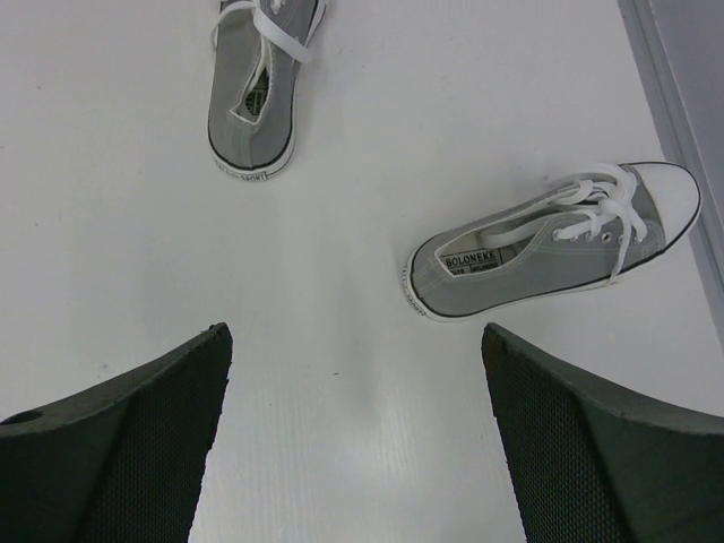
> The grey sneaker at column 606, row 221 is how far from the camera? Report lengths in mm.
301 mm
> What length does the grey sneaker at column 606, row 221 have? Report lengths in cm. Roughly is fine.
25 cm
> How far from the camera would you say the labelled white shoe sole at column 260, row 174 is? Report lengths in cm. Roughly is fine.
34 cm
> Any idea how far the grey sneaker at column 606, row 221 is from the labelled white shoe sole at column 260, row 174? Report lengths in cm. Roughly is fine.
25 cm
